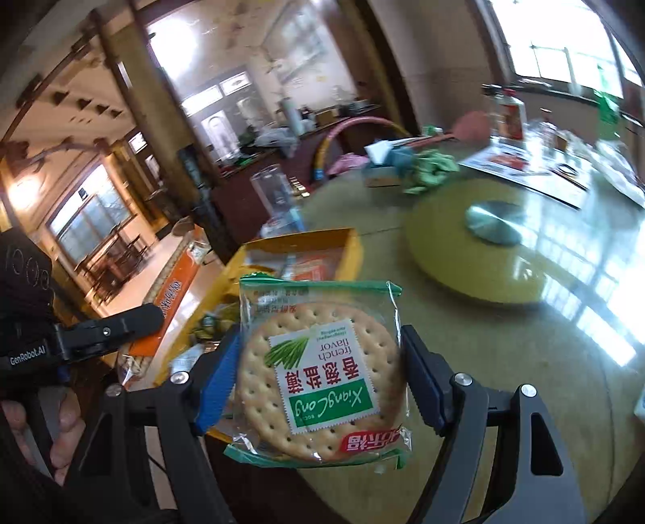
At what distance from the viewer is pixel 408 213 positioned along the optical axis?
436mm

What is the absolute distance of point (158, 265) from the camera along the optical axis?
10.902ft

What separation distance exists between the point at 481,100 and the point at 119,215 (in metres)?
5.841

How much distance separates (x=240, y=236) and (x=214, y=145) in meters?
0.602

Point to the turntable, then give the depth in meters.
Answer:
[464, 250], 0.312 meters

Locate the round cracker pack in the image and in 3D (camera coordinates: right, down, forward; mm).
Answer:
(321,375), at (0, 45, 95)

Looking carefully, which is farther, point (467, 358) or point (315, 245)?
point (315, 245)

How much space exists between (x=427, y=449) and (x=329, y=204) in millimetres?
523

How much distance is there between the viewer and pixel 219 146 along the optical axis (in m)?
1.328

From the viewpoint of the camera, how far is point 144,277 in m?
3.229

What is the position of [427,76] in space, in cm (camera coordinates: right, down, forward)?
(81.3, -142.9, 133.7)

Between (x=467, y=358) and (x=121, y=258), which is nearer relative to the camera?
(x=467, y=358)

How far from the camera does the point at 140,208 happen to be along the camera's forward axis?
4094mm

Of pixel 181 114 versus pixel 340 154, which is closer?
pixel 181 114

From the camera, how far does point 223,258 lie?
1483 millimetres

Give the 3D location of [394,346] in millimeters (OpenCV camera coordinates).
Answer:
(33, 36, 102)

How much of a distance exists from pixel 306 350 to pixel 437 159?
0.513 meters

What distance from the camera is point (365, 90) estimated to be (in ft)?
4.811

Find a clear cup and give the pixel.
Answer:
(276, 194)

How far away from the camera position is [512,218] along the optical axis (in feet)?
1.001
